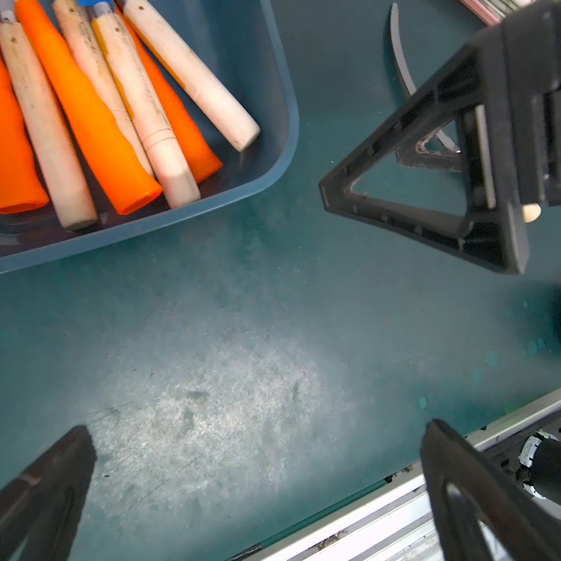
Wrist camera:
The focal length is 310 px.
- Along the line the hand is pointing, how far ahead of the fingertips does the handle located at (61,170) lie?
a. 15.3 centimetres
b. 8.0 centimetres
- a. 15.3 centimetres
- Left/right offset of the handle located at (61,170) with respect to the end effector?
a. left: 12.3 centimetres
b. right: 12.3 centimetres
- a. left: 12.3 centimetres
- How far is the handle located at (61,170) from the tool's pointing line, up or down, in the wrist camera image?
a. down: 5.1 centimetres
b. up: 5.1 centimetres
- b. up: 5.1 centimetres
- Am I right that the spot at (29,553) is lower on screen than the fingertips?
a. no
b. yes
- b. yes
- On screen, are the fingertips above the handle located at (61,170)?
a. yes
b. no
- b. no
